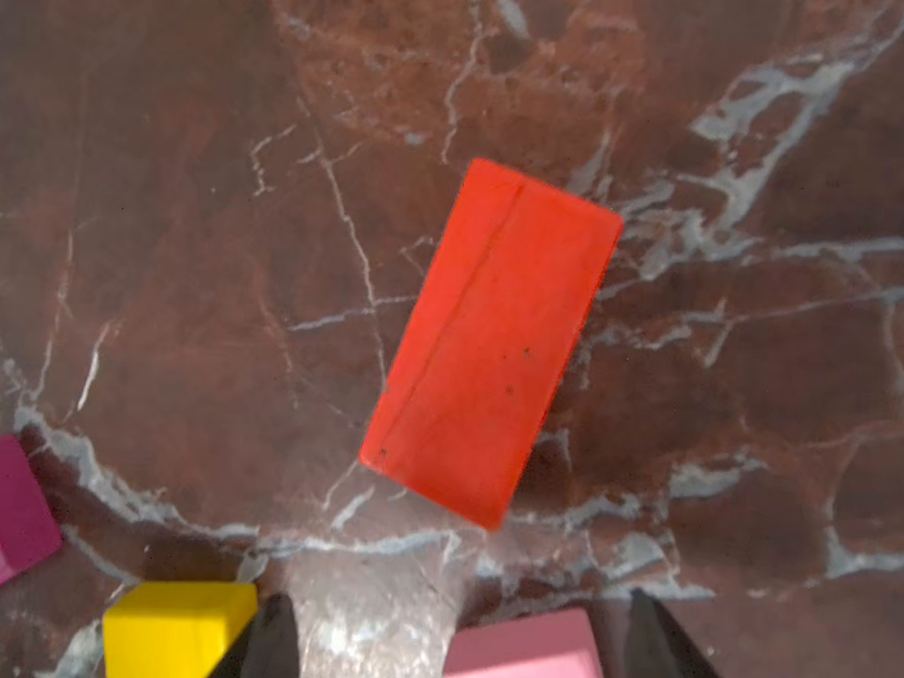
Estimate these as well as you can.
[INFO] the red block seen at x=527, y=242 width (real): 3.0 centimetres
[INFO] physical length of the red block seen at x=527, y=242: 5.9 centimetres
